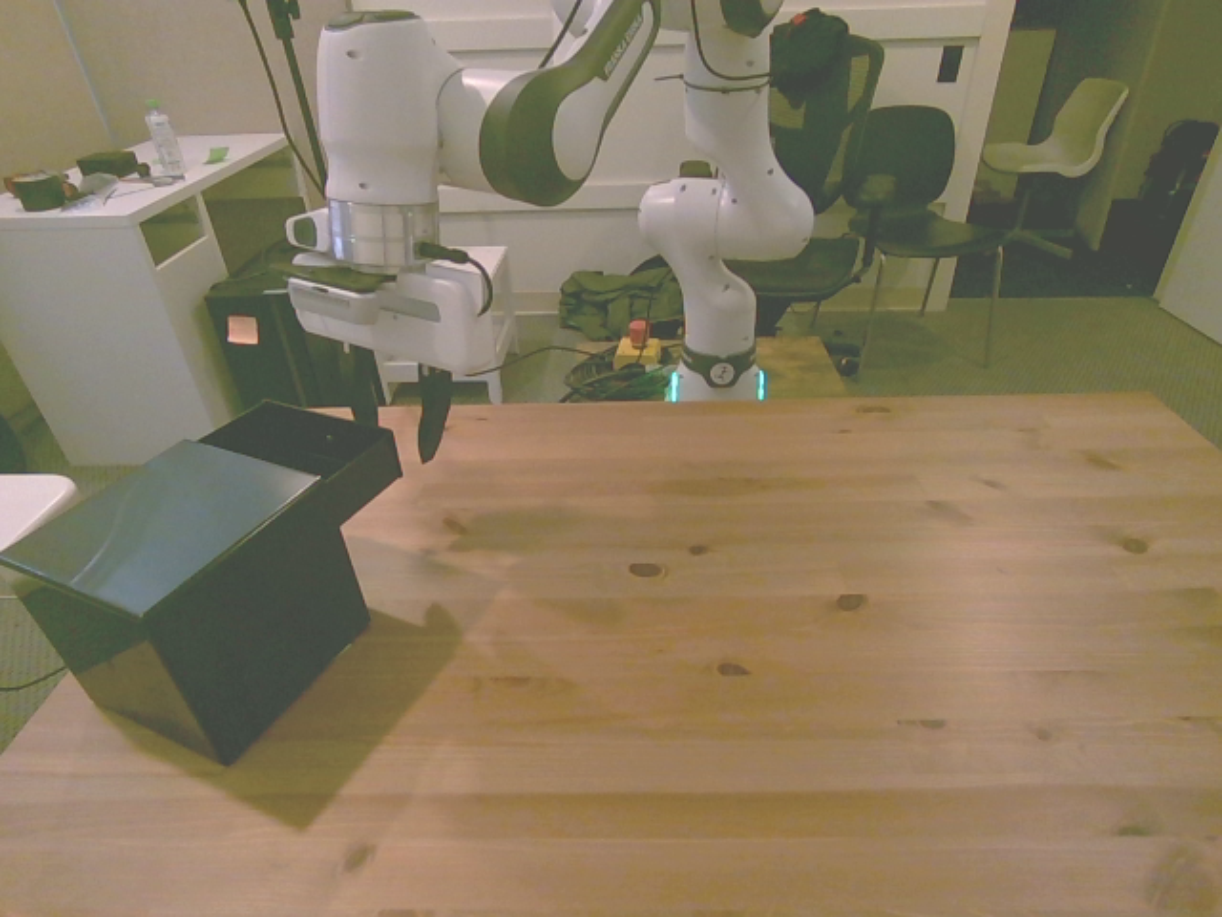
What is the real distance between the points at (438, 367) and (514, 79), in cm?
22.7
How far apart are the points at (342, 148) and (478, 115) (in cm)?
10.3
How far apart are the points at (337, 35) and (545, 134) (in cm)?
15.5
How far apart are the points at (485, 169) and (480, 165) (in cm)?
0.6
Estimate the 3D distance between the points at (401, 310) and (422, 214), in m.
0.077
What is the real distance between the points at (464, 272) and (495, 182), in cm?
7.9
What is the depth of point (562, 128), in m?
0.556
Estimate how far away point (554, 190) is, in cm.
58.5
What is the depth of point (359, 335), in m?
0.636
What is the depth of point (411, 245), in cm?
57.9
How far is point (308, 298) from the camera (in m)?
0.652
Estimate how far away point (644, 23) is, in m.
0.644
